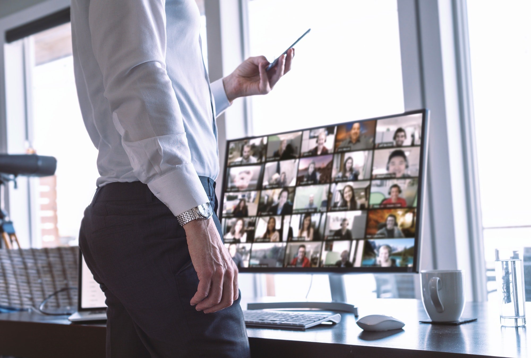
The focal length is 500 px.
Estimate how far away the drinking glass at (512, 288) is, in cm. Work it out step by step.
Endpoints: (508, 250), (513, 327)
True size ≈ 14.6 cm
Size in the image = sqrt((513 - 508)^2 + (327 - 250)^2) = 77 px
Depth = focal length * true size / size in the image = 500 * 14.6 / 77 = 94.8 cm
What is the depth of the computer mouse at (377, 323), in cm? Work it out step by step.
Endpoints: (356, 323), (404, 323)
True size ≈ 9.4 cm
Size in the image = 404 - 356 = 48 px
Depth = focal length * true size / size in the image = 500 * 9.4 / 48 = 97.9 cm
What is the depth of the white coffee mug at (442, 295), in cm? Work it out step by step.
Endpoints: (442, 270), (442, 321)
True size ≈ 10.6 cm
Size in the image = 321 - 270 = 51 px
Depth = focal length * true size / size in the image = 500 * 10.6 / 51 = 103.9 cm
